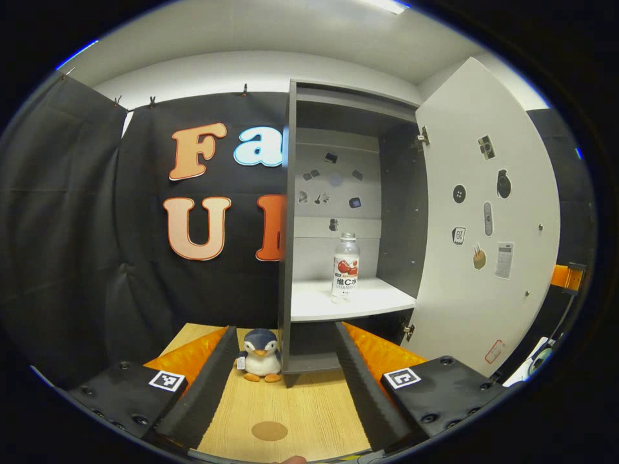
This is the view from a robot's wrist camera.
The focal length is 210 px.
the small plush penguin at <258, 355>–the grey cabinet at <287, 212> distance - 46.3 cm
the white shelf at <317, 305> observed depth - 48.3 cm
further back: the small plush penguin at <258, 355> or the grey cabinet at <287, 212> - the small plush penguin
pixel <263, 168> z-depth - 85.2 cm
